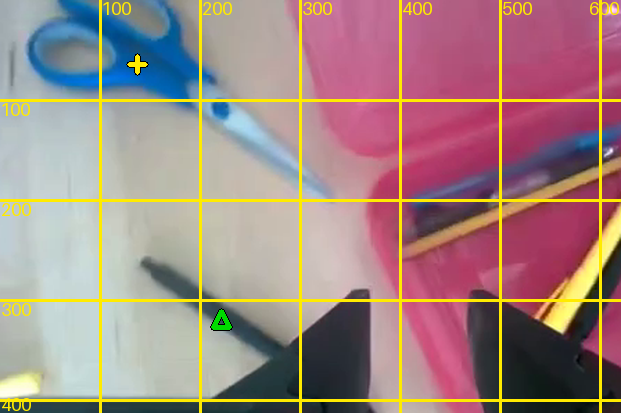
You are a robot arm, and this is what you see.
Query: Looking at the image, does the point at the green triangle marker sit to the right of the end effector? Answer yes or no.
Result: no
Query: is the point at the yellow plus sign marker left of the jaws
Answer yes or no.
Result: yes
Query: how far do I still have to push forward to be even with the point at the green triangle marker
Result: 3.7 inches
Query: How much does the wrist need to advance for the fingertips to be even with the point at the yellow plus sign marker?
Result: 6.2 inches
